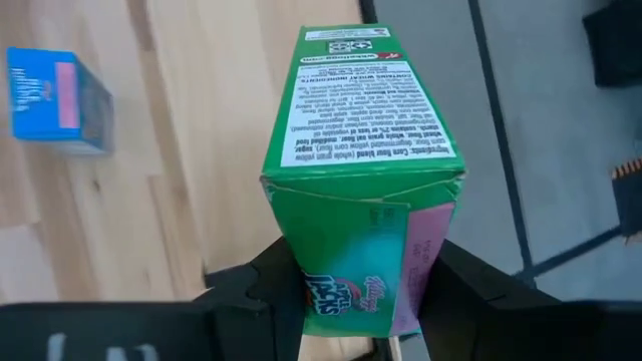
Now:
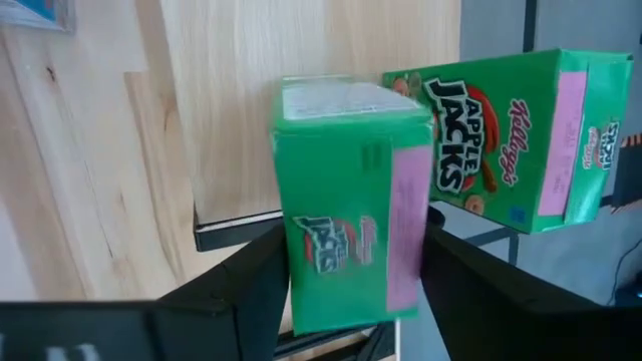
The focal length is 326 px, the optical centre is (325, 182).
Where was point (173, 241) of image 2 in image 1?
hidden
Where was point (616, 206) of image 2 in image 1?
[627, 235]
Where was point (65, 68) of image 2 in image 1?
[106, 179]
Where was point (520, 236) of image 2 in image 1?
[535, 278]
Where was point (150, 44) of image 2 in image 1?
[166, 154]
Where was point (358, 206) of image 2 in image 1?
moved
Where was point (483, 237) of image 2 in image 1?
hidden
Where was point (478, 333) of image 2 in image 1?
on the gripper
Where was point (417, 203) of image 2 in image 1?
moved
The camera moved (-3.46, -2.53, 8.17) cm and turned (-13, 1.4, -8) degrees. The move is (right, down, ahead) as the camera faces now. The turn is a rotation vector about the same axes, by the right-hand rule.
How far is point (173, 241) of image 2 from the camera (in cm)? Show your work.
Same point in image 1: hidden, so can't triangulate
Depth ~ 33.8 cm
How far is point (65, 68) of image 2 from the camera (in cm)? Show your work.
Same point in image 1: (106, 179)
Lens distortion: small
Without the rotation = (106, 179) rotated by (13, -1.4, 8) degrees = (93, 70)
Parallax in x = 93 - 65 = 28 px
Pixels from centre = 93 - 325 = -232 px
Depth = (focal length * move right - pixels from centre * move ahead) / parallax = (326 * (-3.46) - (-232) * 8.17) / 28 = (-1127.96 - (-1895.44)) / 28 = 767.48 / 28 = 27.4 cm
